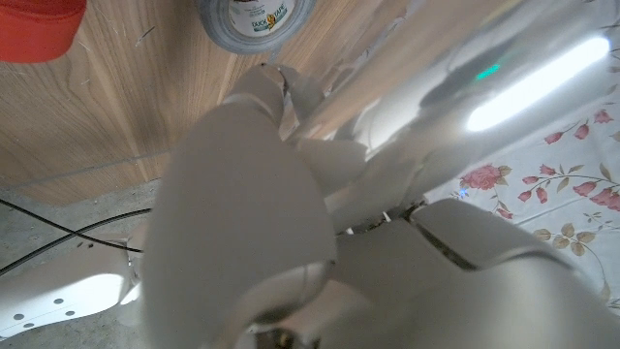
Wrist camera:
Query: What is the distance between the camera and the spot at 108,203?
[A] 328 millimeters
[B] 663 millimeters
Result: B
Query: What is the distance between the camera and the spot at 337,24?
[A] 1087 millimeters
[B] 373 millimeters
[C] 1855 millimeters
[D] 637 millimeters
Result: B
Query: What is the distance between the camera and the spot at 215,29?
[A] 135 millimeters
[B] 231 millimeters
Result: B
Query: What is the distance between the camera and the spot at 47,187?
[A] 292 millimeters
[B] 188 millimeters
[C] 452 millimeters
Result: C
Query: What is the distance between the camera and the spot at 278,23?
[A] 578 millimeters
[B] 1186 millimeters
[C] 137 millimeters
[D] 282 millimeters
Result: D
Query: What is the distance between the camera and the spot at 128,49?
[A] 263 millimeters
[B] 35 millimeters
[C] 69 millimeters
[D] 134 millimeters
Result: A
